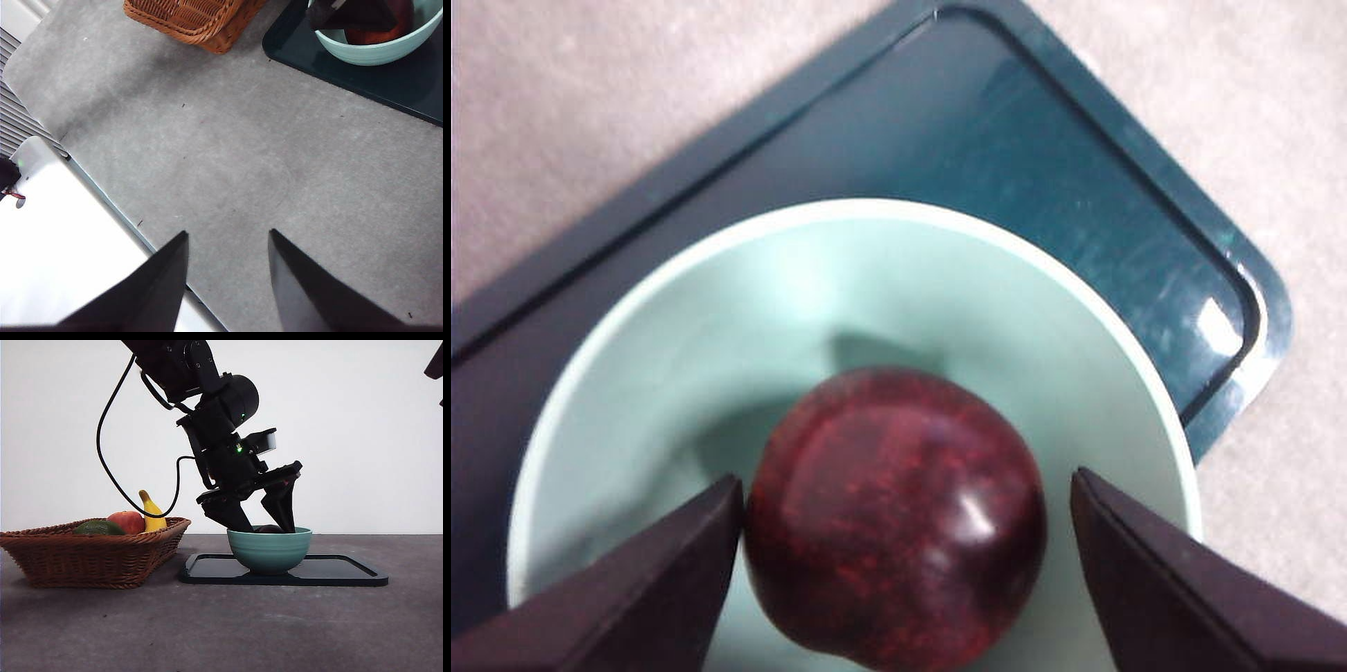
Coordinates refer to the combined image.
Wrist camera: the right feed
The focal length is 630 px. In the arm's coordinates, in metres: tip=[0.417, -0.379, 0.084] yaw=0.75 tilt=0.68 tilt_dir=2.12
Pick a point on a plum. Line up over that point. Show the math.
Plum: pixel (897, 511)
Going straight down, the gripper lands at: (914, 489)
Gap right in the image ≈ -0.007 m
Gap up in the image ≈ -0.004 m
Image right, in the arm's axes = (cos(yaw), sin(yaw)) = (cos(0.75), sin(0.75)) = (0.732, 0.682)
Image up, in the arm's axes = (-sin(yaw), cos(yaw)) = (-0.682, 0.732)
Move = gap right × image right + gap up × image up = -0.007 × (0.732, 0.682) + (-0.004) × (-0.682, 0.732) = (-0.002, -0.008) m
Goal = tip + move = (0.417, -0.379) + (-0.002, -0.008) = (0.415, -0.387) m
Distance to move = √((-0.002)² + (-0.008)²) = 0.008 m
Lined up before the move (within 0.02 m)? 0.008 < 0.02, so yes
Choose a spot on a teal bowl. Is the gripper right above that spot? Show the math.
Teal bowl: pixel (648, 364)
Going straight down, the gripper lands at: (914, 489)
Gap right in the image ≈ -0.053 m
Gap up in the image ≈ 0.024 m
Image right, in the arm's axes = (cos(yaw), sin(yaw)) = (cos(0.75), sin(0.75)) = (0.732, 0.682)
Image up, in the arm's axes = (-sin(yaw), cos(yaw)) = (-0.682, 0.732)
Move = gap right × image right + gap up × image up = -0.053 × (0.732, 0.682) + 0.024 × (-0.682, 0.732) = (-0.055, -0.019) m
Goal = tip + move = (0.417, -0.379) + (-0.055, -0.019) = (0.362, -0.398) m
Distance to move = √((-0.055)² + (-0.019)²) = 0.058 m
Lined up (within 0.02 m)? 0.058 ≥ 0.02, so no
